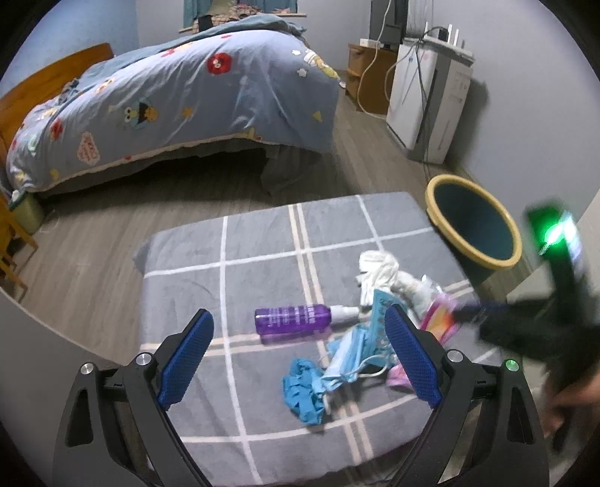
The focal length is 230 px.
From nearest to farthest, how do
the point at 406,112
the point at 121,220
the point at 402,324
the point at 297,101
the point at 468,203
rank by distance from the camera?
the point at 402,324
the point at 468,203
the point at 297,101
the point at 121,220
the point at 406,112

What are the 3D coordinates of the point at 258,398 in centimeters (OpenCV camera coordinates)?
(-4.8, 17.2, 21.9)

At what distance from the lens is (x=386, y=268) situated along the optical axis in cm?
30.7

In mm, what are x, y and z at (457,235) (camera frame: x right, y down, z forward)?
(269, -20, 329)

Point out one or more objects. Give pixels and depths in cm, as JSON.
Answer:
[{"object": "blue face mask", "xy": [349, 360], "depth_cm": 21.2}, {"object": "grey checked cushion", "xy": [263, 262], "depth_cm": 33.6}, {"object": "blue glove", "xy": [302, 390], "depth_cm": 20.8}, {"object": "white appliance", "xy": [424, 105], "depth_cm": 75.5}, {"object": "blue quilt", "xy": [180, 105], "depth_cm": 53.9}, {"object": "purple bottle", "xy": [293, 318], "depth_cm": 25.5}]

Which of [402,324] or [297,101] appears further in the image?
[297,101]

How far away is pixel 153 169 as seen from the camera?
2.922 ft

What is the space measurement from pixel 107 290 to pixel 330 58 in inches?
129.25

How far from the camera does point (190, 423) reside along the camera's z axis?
0.617 feet

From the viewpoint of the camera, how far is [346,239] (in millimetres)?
364

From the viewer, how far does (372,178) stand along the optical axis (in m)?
0.860

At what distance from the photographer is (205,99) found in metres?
0.538

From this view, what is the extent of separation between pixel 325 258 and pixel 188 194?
2.178 ft

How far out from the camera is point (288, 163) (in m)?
0.747

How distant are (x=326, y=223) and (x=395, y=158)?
81.9 centimetres

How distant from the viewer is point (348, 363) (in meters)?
0.209

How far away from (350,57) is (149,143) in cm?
162.2
